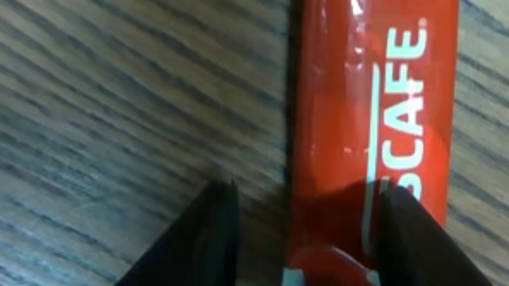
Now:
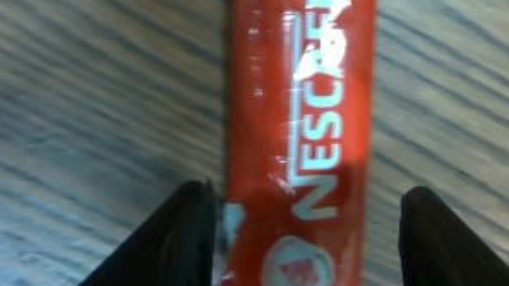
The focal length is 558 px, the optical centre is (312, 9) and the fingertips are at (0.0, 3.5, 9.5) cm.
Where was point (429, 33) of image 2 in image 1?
out of view
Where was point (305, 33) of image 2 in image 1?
[384, 86]
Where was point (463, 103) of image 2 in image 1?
out of view
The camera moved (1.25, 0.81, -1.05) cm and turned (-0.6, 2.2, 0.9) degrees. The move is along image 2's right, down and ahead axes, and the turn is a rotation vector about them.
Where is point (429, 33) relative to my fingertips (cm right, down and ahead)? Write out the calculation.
Same point in image 1: out of view, so can't triangulate
Estimated depth ≈ 12.3 cm
Right of the camera = (x - centre x) · depth / focal length = (429 - 312) · 12.3 / 558 = 2.6 cm
Down from the camera = (y - centre y) · depth / focal length = (33 - 9) · 12.3 / 558 = 0.5 cm
From the fingertips = (right, down, depth) - fingertips = (2.6, 0.5, 12.3) - (0.0, 3.5, 9.5) = (2.6, -3.0, 2.8) cm
Would closing now pinch that exact spot? no
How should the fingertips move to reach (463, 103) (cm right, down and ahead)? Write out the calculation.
Same point in image 1: out of view, so can't triangulate
Estimated depth ≈ 12.4 cm
Right of the camera = (x - centre x) · depth / focal length = (463 - 312) · 12.4 / 558 = 3.4 cm
Down from the camera = (y - centre y) · depth / focal length = (103 - 9) · 12.4 / 558 = 2.1 cm
From the fingertips = (right, down, depth) - fingertips = (3.4, 2.1, 12.4) - (0.0, 3.5, 9.5) = (3.4, -1.4, 2.9) cm
Would closing now pinch that exact spot? no
